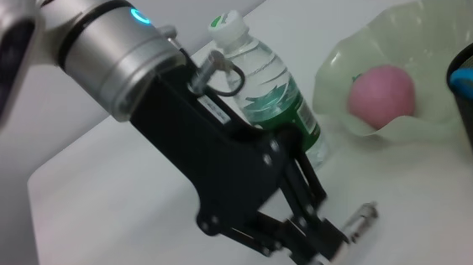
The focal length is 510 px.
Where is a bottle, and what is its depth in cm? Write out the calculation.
Pixel: (270, 100)
Edges: (240, 107), (292, 77)
Apparent size = √((292 - 240)² + (107 - 77)²) = 60 px
Actual size ≈ 5.7 cm
Depth = focal length × actual size / apparent size = 510 × 5.7 / 60 = 48.5 cm
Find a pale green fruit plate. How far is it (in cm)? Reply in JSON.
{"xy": [418, 35], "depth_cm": 56.4}
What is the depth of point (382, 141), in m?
0.503
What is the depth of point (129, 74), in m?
0.317
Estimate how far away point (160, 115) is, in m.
0.326
